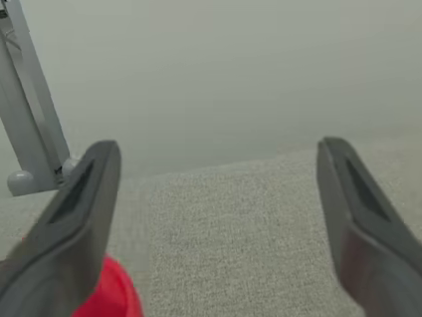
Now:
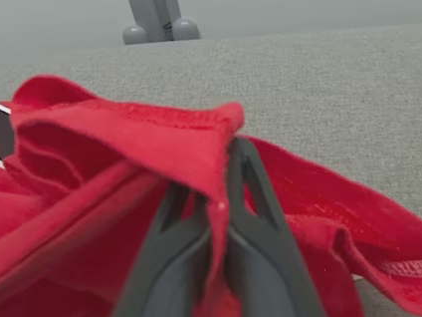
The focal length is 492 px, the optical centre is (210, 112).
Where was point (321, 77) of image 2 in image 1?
[199, 224]
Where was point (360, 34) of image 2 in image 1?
[243, 169]
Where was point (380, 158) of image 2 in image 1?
out of view
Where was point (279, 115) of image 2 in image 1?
[148, 278]
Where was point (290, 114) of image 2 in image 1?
[161, 276]
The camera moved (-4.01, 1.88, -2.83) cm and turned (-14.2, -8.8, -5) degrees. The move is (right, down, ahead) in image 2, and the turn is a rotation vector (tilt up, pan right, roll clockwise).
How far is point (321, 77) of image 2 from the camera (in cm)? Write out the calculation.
Same point in image 1: (199, 224)
Lens distortion: small
Without the rotation = (199, 224) rotated by (14.2, 8.8, 5) degrees = (270, 102)
Shift in x = 270 - 321 = -51 px
Pixels from centre = 270 - 210 = 60 px
Depth = (focal length · move right - pixels from centre · move ahead) / shift = (492 · (-4.01) - 60 · (-2.83)) / (-51) = (-1972.92 - (-169.8)) / (-51) = -1803.12 / (-51) = 35.4 cm
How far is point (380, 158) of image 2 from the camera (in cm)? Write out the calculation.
Same point in image 1: out of view, so can't triangulate
Depth ≈ 27.2 cm
